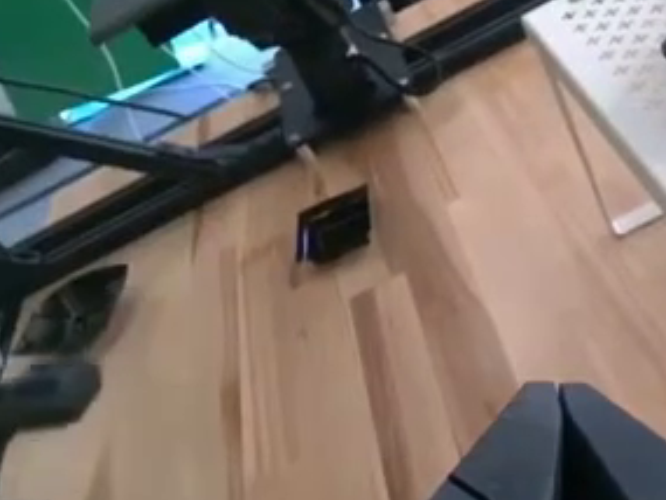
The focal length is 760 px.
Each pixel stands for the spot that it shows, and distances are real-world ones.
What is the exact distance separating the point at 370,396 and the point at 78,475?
0.729 feet

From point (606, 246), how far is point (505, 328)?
82mm

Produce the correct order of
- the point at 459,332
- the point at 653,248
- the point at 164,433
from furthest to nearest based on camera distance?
1. the point at 164,433
2. the point at 459,332
3. the point at 653,248

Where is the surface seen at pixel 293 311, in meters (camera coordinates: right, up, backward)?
(-0.026, -0.045, -0.562)

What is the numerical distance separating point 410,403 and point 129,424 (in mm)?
224

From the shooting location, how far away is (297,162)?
0.713 meters

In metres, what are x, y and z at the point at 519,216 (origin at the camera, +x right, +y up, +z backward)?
(0.129, 0.024, -0.509)

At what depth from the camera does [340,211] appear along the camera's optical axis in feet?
1.967

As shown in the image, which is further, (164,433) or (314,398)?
(164,433)

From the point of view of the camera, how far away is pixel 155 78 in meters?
3.506

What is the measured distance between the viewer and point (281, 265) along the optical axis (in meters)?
0.610

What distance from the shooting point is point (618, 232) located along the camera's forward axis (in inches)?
17.65

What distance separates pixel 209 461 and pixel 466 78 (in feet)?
1.279

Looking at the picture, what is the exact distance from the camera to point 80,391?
0.445 m

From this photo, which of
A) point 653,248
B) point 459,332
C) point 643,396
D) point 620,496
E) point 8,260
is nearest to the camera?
point 620,496

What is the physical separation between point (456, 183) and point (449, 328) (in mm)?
144

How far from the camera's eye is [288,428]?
1.577 feet

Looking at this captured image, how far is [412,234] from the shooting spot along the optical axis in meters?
0.553

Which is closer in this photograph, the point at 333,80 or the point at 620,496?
the point at 620,496

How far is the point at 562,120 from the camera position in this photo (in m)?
0.562

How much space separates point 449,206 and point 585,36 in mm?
233

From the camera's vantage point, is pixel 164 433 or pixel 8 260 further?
pixel 8 260

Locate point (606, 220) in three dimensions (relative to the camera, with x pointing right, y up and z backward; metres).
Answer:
(0.175, 0.019, -0.463)
